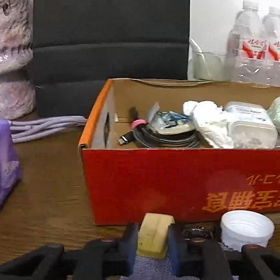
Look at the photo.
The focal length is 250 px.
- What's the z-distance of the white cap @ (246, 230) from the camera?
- Close to 15.5 cm.
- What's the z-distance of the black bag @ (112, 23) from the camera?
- Close to 36.0 cm.
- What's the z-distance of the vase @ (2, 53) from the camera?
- Close to 36.9 cm.
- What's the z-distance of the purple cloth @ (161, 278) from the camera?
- Close to 13.6 cm.
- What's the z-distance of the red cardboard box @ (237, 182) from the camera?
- Close to 17.0 cm.
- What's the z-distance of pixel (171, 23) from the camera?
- Close to 36.0 cm.
